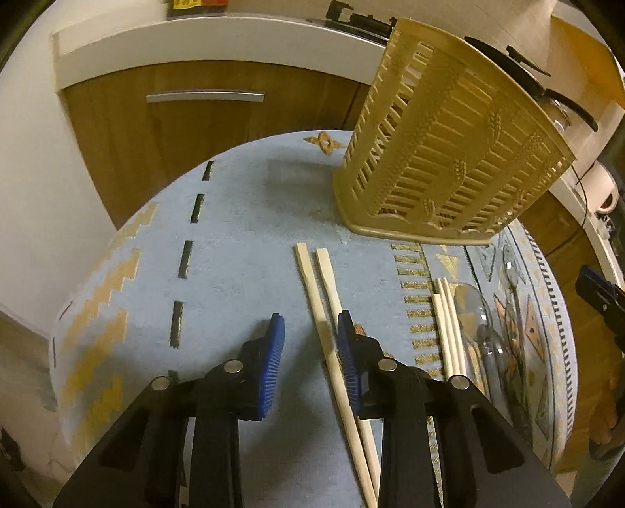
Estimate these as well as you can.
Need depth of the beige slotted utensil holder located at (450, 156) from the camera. around 118 mm
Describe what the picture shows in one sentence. A black gripper with blue pads on its fingertips reaches over a round table in a kitchen, where chopsticks, spoons and a tilted plastic basket can be seen.
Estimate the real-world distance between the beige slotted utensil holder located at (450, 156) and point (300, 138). around 159 mm
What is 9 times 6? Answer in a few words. It is 54
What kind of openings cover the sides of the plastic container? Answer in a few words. Rows of narrow slots
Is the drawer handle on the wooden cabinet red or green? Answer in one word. Silver
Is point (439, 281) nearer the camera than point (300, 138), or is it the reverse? point (439, 281)
